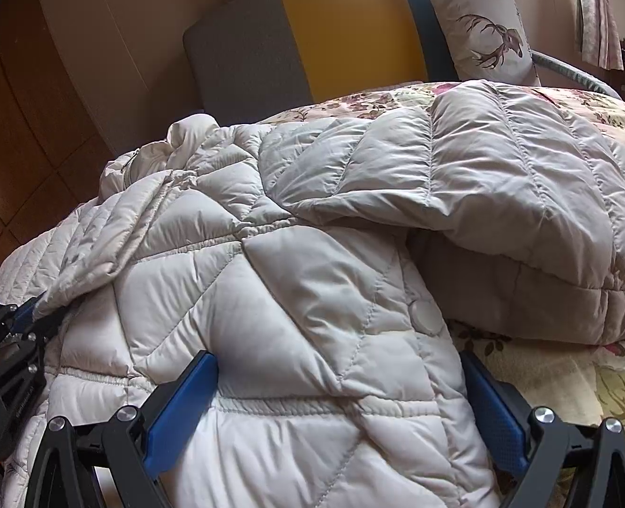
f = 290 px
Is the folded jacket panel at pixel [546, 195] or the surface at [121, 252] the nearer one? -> folded jacket panel at pixel [546, 195]
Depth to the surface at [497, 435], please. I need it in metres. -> 0.059
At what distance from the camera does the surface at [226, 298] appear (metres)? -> 0.116
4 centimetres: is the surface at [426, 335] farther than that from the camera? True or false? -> true
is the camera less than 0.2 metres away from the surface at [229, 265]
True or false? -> true
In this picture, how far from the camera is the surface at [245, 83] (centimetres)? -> 84.5
